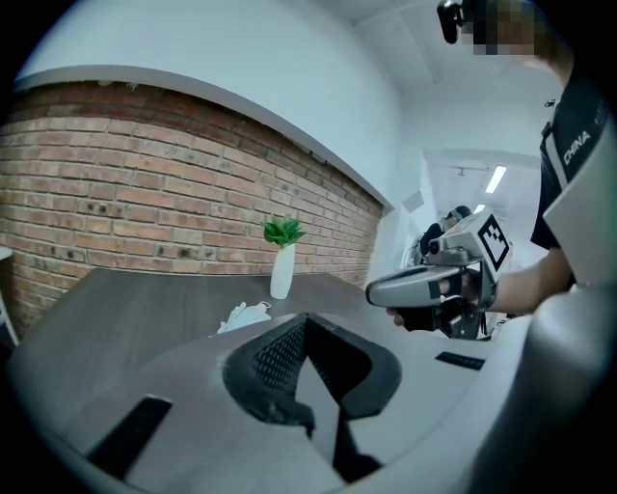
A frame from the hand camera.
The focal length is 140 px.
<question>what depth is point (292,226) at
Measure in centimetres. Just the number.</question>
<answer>50.4</answer>
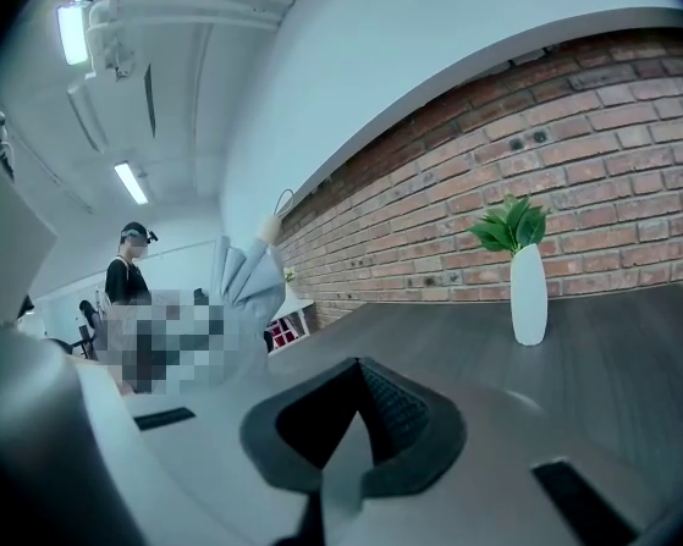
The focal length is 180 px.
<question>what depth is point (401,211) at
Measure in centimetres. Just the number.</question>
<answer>66.7</answer>
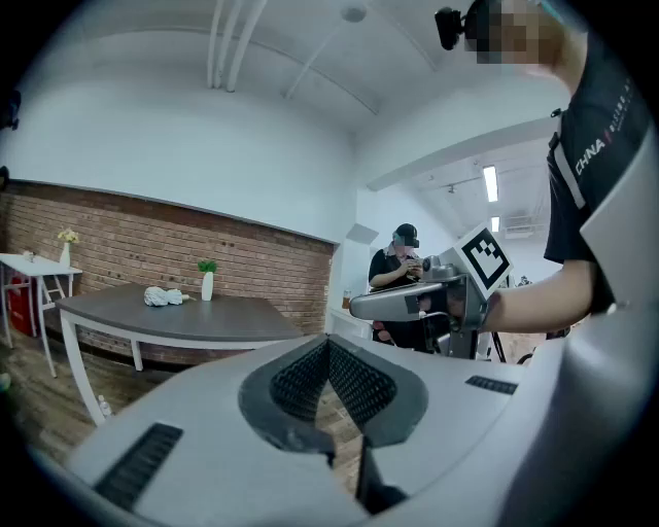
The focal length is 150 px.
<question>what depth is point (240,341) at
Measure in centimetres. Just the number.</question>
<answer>56.0</answer>
